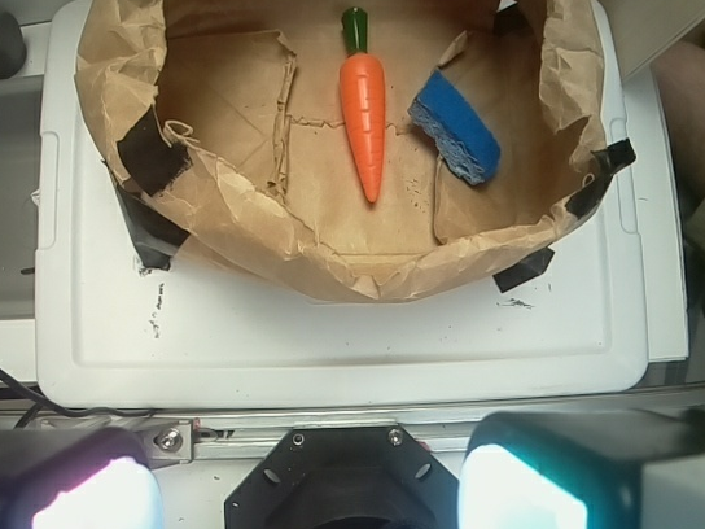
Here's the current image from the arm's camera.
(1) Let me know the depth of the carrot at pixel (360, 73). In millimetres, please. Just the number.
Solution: 270
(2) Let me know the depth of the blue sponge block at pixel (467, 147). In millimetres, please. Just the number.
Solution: 262
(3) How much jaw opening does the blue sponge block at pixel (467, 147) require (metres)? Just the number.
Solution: 0.030
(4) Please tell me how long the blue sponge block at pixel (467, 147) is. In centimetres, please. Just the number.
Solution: 7.1
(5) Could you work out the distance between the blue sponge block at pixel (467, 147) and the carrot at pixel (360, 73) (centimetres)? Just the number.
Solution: 8.3
